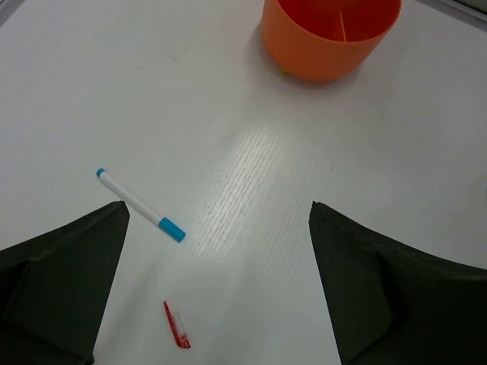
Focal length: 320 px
Prompt: Determine the axial distance between the fingertips and the red pen.
Response: 0.4 inches from the fingertips.

Prompt: Test item: indicate whether the red pen is located left or right of the gripper.
Response: Going by the photo, left.

